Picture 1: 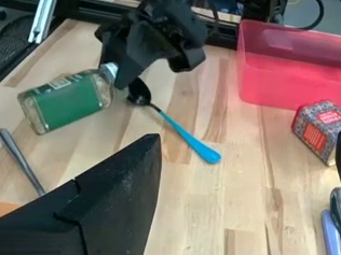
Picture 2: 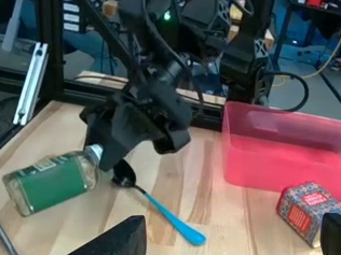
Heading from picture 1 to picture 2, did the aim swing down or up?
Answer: Up.
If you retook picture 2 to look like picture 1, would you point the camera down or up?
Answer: Down.
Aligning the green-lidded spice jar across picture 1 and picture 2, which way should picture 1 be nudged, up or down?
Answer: Down.
